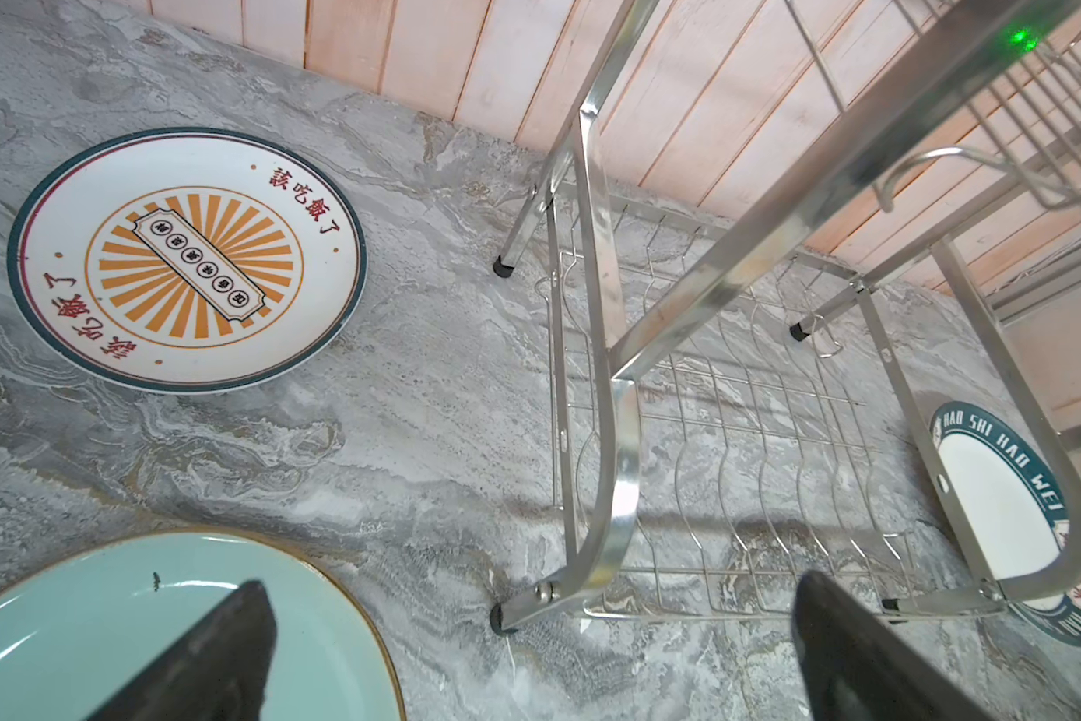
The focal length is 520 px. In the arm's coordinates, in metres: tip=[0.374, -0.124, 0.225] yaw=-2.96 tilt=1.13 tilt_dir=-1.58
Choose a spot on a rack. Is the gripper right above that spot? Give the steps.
Rack: at (679, 391)
Going straight down, the gripper lands at: (371, 677)
Offset right in the picture: about 0.216 m
Offset up in the picture: about 0.182 m
Picture right, in the arm's axes = (cos(yaw), sin(yaw)) = (cos(-2.96), sin(-2.96)) = (-0.984, -0.181)
Picture up, in the arm's axes = (-sin(yaw), cos(yaw)) = (0.181, -0.984)
Move = offset right * picture right + offset up * picture up = 0.216 * (-0.984, -0.181) + 0.182 * (0.181, -0.984) = (-0.180, -0.218) m
New position = tip + move = (0.374, -0.124) + (-0.180, -0.218) = (0.194, -0.342) m
Length of the move = sqrt((-0.180)^2 + (-0.218)^2) = 0.283 m
Lined up (within 0.02 m)? 0.283 >= 0.02, so no
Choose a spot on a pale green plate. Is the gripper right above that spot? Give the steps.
Pale green plate: at (26, 666)
Going straight down, the gripper lands at: (371, 677)
Offset right in the picture: about -0.137 m
Offset up in the picture: about 0.004 m
Picture right, in the arm's axes = (cos(yaw), sin(yaw)) = (cos(-2.96), sin(-2.96)) = (-0.984, -0.181)
Picture up, in the arm's axes = (-sin(yaw), cos(yaw)) = (0.181, -0.984)
Move = offset right * picture right + offset up * picture up = -0.137 * (-0.984, -0.181) + 0.004 * (0.181, -0.984) = (0.136, 0.021) m
New position = tip + move = (0.374, -0.124) + (0.136, 0.021) = (0.510, -0.103) m
Length of the move = sqrt(0.136^2 + 0.021^2) = 0.138 m
Lined up (within 0.02 m)? 0.138 >= 0.02, so no
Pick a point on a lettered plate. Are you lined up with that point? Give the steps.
Lettered plate: at (186, 244)
Going straight down, the gripper lands at: (371, 677)
Offset right in the picture: about -0.143 m
Offset up in the picture: about 0.205 m
Picture right, in the arm's axes = (cos(yaw), sin(yaw)) = (cos(-2.96), sin(-2.96)) = (-0.984, -0.181)
Picture up, in the arm's axes = (-sin(yaw), cos(yaw)) = (0.181, -0.984)
Move = offset right * picture right + offset up * picture up = -0.143 * (-0.984, -0.181) + 0.205 * (0.181, -0.984) = (0.178, -0.176) m
New position = tip + move = (0.374, -0.124) + (0.178, -0.176) = (0.552, -0.300) m
Length of the move = sqrt(0.178^2 + (-0.176)^2) = 0.250 m
Lined up (within 0.02 m)? 0.250 >= 0.02, so no
